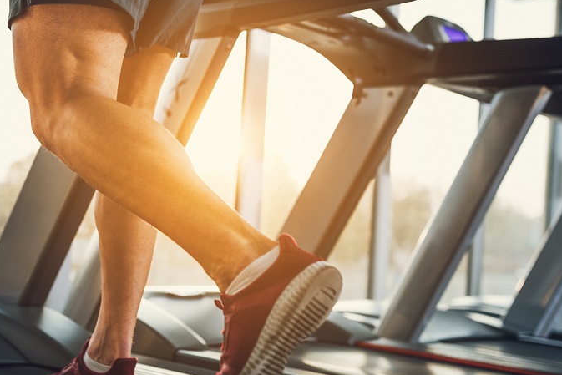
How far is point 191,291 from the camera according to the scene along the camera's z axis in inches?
117

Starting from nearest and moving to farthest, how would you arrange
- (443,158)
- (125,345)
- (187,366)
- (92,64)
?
1. (92,64)
2. (125,345)
3. (187,366)
4. (443,158)

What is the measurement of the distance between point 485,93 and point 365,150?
60 centimetres

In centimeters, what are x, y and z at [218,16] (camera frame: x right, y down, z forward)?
(-15, -42, 210)

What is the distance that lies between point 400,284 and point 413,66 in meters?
0.83

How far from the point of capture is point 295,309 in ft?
3.70

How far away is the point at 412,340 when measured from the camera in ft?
10.6

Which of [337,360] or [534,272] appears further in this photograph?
[534,272]

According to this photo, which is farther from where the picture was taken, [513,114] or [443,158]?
[443,158]

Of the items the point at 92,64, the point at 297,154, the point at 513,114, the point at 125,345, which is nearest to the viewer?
the point at 92,64

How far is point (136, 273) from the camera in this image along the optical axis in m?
1.60

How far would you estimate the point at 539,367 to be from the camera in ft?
9.21

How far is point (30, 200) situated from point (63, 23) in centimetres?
129

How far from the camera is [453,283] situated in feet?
20.4

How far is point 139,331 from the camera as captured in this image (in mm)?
2622

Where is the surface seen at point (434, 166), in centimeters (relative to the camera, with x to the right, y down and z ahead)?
(99, -13, 556)

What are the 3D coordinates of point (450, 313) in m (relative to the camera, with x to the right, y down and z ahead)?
(0.74, 0.55, 3.76)

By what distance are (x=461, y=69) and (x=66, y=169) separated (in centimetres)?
140

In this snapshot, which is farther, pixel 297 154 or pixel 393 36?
pixel 297 154

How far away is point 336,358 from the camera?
9.01 feet

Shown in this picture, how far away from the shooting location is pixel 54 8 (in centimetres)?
128

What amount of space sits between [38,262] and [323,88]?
8.60ft

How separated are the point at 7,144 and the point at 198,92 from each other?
132 centimetres
